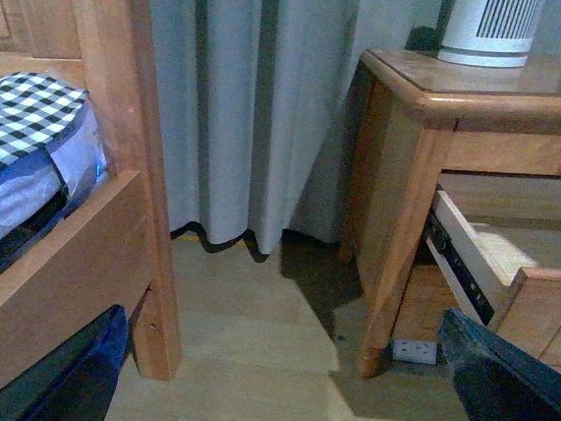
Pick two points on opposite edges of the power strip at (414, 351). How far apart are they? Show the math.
True span ≈ 7.7 cm
Endpoints: (393, 350), (436, 353)
Apparent span = √((436 - 393)² + (353 - 350)²) = 43 px
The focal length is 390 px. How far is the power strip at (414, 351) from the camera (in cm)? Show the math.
Distance = focal length × true span / apparent span = 390 × 7.7 / 43 = 69.8 cm
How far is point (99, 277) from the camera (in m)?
0.39
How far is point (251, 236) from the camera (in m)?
1.11
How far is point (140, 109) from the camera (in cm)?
42.8
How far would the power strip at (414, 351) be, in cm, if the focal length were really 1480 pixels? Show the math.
Distance = focal length × true span / apparent span = 1480 × 7.7 / 43 = 265.0 cm
